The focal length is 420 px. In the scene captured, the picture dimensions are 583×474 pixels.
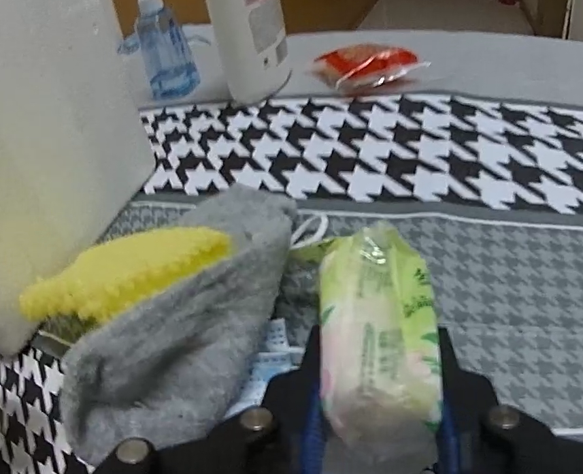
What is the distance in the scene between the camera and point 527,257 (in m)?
0.165

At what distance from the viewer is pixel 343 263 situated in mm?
119

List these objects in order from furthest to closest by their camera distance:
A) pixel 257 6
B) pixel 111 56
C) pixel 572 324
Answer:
pixel 257 6 > pixel 111 56 > pixel 572 324

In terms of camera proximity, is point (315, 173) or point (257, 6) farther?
point (257, 6)

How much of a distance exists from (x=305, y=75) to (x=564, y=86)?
8.62 inches

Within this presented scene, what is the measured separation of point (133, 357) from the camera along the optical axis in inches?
4.36

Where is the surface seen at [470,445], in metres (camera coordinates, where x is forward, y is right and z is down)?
(0.069, 0.033, 0.041)

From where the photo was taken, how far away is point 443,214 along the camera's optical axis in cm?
19.5

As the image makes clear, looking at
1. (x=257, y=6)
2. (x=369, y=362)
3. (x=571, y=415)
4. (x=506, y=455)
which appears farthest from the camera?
(x=257, y=6)

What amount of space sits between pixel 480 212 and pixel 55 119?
0.232m

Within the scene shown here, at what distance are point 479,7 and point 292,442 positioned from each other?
3517 millimetres

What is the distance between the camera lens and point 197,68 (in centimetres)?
42.7

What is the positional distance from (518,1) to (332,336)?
12.067 feet

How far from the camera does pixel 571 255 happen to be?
0.522 ft

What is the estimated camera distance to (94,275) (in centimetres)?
14.9

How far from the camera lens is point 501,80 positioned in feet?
0.931

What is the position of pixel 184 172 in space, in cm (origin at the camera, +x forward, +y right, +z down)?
(27.5, -7.4, -4.3)

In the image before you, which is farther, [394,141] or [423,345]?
[394,141]

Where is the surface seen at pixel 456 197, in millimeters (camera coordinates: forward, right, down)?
(202, 84, -20)

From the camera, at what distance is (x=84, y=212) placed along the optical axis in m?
0.230

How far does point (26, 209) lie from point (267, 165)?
5.87 inches

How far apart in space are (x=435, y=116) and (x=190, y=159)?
0.171 metres

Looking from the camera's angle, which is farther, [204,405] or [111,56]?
[111,56]
